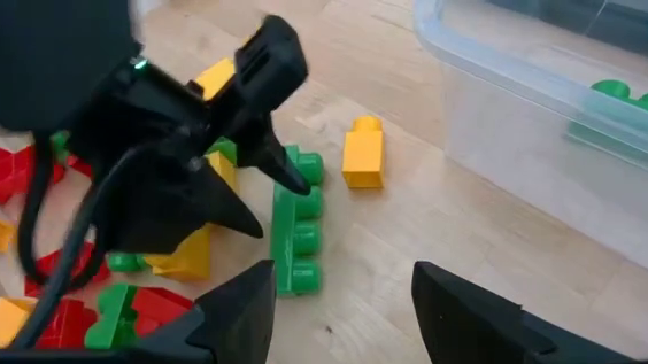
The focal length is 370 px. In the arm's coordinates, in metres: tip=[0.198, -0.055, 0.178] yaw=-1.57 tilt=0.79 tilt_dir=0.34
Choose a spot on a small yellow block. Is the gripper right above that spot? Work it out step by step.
Small yellow block: pixel (363, 159)
Going straight down, the gripper lands at: (406, 321)
Gap right in the picture ≈ -0.021 m
Gap up in the picture ≈ 0.124 m
Picture right, in the arm's axes = (cos(yaw), sin(yaw)) = (cos(-1.57), sin(-1.57)) = (0.001, -1.000)
Picture up, in the arm's axes = (-sin(yaw), cos(yaw)) = (1.000, 0.001)
Move = gap right × picture right + gap up × picture up = -0.021 × (0.001, -1.000) + 0.124 × (1.000, 0.001) = (0.124, 0.021) m
Target = tip + move = (0.198, -0.055) + (0.124, 0.021) = (0.322, -0.034) m
Length of the move = √(0.124² + 0.021²) = 0.126 m
Lined up (within 0.02 m)? 0.126 ≥ 0.02, so no
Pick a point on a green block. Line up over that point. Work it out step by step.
Green block: pixel (297, 208)
Going straight down, the gripper lands at: (406, 321)
Gap right in the picture ≈ -0.079 m
Gap up in the picture ≈ 0.090 m
Picture right, in the arm's axes = (cos(yaw), sin(yaw)) = (cos(-1.57), sin(-1.57)) = (0.001, -1.000)
Picture up, in the arm's axes = (-sin(yaw), cos(yaw)) = (1.000, 0.001)
Move = gap right × picture right + gap up × picture up = -0.079 × (0.001, -1.000) + 0.090 × (1.000, 0.001) = (0.090, 0.079) m
Target = tip + move = (0.198, -0.055) + (0.090, 0.079) = (0.288, 0.024) m
Length of the move = √(0.090² + 0.079²) = 0.120 m
Lined up before the move (within 0.02 m)? 0.120 ≥ 0.02, so no
